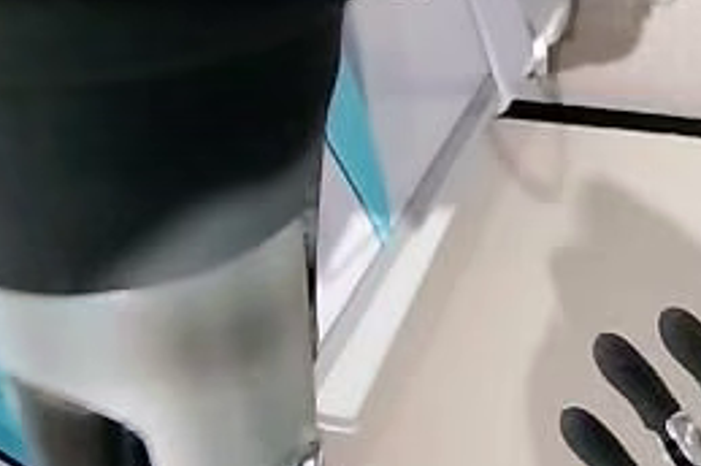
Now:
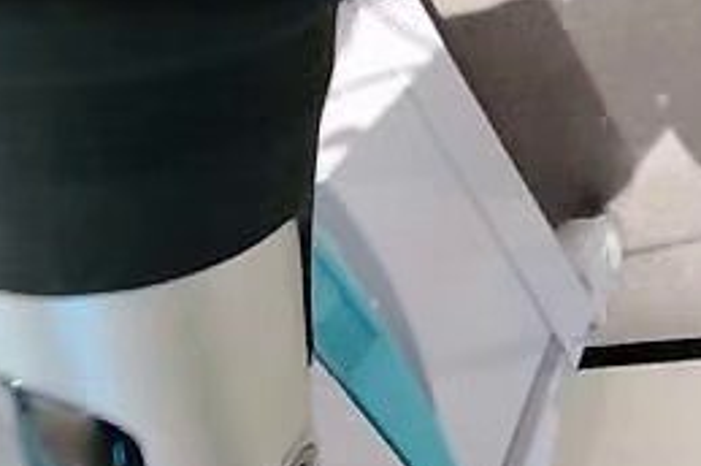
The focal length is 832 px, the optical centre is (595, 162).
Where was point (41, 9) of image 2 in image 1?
on the gripper
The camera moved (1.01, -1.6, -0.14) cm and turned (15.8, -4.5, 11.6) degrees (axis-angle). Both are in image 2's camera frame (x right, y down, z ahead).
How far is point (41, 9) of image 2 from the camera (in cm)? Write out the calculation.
Same point in image 1: it moves with the camera, so can't triangulate
Depth by eye ≈ 4.7 cm
